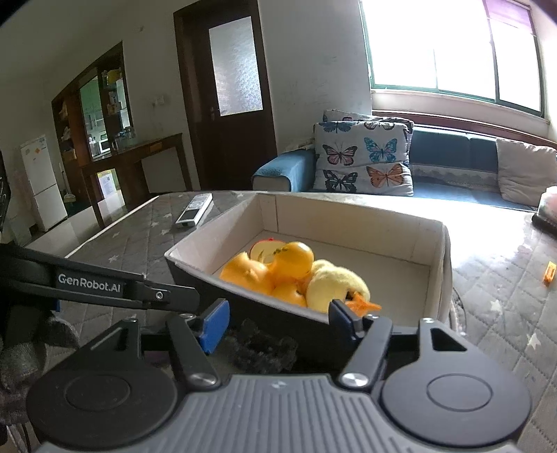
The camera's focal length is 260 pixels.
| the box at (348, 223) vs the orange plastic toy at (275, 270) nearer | orange plastic toy |
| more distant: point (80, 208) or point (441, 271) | point (80, 208) |
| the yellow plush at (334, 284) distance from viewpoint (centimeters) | 23 |
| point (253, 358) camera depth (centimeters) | 20 |
